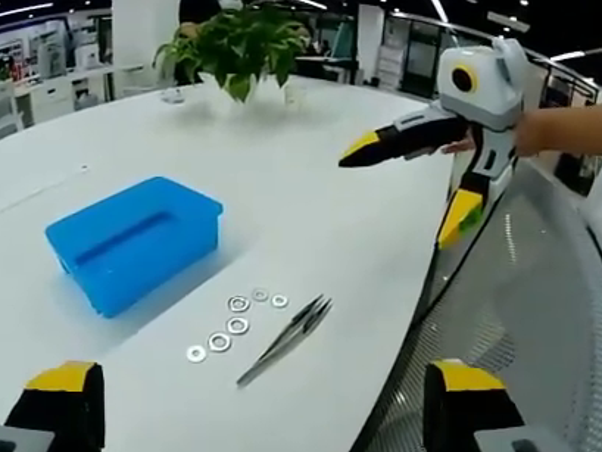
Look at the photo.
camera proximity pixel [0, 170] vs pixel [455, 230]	pixel [455, 230]
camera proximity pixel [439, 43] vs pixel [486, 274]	pixel [486, 274]
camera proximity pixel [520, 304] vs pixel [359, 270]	pixel [520, 304]
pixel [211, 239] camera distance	32.6 centimetres
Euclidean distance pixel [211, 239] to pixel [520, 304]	32.1 centimetres
